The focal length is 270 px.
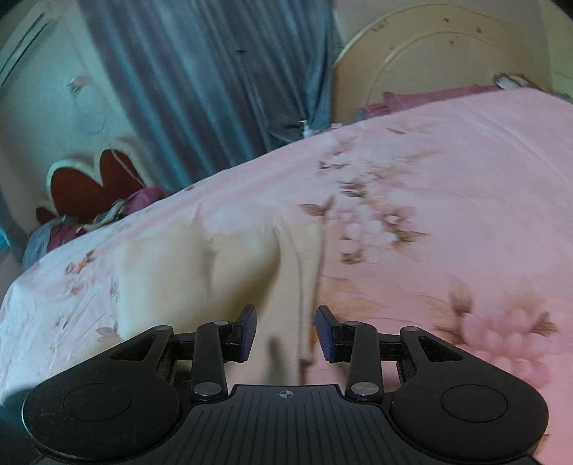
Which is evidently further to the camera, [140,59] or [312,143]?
[140,59]

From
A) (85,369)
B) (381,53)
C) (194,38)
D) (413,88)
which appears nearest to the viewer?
(85,369)

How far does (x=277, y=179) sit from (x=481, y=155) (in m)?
0.320

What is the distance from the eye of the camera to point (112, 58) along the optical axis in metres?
1.039

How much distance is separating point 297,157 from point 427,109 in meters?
0.303

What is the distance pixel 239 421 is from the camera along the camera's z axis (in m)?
0.047

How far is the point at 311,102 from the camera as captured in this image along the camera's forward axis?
1.343 meters

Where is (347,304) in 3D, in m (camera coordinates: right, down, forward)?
(0.052, 0.048, 0.218)

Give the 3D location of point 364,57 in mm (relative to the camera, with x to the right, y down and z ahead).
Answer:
(441, -1074, 1186)

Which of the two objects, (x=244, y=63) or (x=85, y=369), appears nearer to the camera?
(x=85, y=369)

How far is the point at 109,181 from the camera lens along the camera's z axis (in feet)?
5.189

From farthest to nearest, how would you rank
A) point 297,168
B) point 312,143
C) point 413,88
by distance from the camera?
point 413,88
point 312,143
point 297,168

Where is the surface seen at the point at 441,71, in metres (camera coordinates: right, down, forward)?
(0.963, -1.095, 1.181)

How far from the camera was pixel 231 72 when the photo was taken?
120.1 cm

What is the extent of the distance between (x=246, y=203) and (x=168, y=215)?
0.176 meters

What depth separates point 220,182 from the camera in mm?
482

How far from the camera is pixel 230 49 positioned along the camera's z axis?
1117 mm

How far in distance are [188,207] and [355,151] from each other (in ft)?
1.004

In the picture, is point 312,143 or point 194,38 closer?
point 312,143

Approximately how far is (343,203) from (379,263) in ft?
0.362

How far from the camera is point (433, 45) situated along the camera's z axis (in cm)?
108.1

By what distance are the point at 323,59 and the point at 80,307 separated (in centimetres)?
148.9

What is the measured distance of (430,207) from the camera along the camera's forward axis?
0.257m
